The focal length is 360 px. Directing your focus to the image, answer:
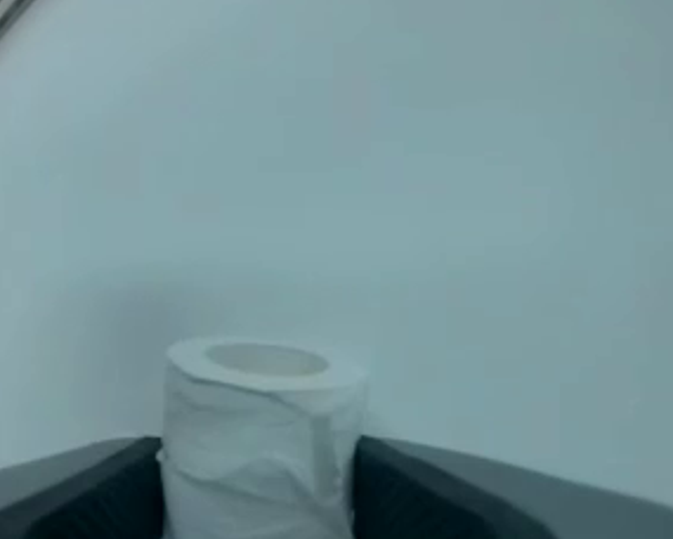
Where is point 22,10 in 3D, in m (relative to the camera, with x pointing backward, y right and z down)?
(-0.865, -1.175, -1.053)

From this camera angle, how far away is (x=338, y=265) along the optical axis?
15.1cm

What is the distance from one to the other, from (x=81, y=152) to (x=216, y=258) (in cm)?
21.9

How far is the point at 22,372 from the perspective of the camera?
0.214 meters

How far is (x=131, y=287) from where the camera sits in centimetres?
19.1

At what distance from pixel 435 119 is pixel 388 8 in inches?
3.47

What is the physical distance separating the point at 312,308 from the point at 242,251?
0.049 metres

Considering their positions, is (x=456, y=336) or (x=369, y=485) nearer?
(x=369, y=485)

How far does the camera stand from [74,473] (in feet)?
0.179

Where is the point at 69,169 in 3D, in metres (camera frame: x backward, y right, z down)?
(-0.264, -0.244, -0.096)

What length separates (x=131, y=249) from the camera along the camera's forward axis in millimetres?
200

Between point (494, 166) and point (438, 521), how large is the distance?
0.411 feet

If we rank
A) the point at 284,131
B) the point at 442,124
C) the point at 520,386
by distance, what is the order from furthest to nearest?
the point at 284,131, the point at 442,124, the point at 520,386

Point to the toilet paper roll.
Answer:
(260, 459)

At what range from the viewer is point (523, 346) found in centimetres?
12.0

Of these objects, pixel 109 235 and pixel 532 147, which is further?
pixel 109 235

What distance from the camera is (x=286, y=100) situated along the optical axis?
0.617 ft

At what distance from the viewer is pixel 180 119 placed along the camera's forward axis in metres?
0.219
